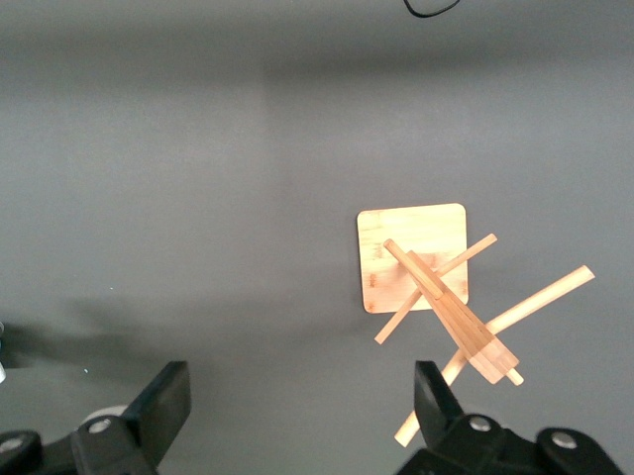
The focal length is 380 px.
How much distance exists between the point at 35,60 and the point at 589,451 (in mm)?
771

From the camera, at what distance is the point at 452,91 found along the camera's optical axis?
557 millimetres

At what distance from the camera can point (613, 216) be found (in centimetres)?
56.9

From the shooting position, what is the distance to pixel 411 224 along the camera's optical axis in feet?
1.90

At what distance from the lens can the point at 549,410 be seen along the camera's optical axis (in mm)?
617

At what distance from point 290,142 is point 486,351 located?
0.42 meters

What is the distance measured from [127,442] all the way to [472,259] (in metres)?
0.57

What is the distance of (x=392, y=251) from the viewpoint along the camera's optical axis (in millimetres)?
342

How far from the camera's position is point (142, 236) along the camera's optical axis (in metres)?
0.61

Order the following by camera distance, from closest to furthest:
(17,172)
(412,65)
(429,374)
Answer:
(429,374)
(412,65)
(17,172)

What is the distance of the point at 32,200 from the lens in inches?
24.10

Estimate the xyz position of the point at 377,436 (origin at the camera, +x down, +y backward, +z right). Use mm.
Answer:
(332, -638, 97)

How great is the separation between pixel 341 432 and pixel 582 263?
18.52 inches

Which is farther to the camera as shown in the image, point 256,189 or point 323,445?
point 323,445

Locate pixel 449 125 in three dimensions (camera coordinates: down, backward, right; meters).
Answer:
(-0.168, -0.564, 0.191)

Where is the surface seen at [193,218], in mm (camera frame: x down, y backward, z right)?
(-33, -602, -199)

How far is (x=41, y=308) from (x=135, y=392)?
211mm

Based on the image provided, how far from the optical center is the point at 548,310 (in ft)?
1.95

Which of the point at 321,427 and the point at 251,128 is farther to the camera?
the point at 321,427

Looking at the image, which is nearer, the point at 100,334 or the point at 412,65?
the point at 412,65

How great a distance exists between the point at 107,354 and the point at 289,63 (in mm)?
558

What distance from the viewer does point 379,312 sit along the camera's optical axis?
601mm

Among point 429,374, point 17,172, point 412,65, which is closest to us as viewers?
point 429,374
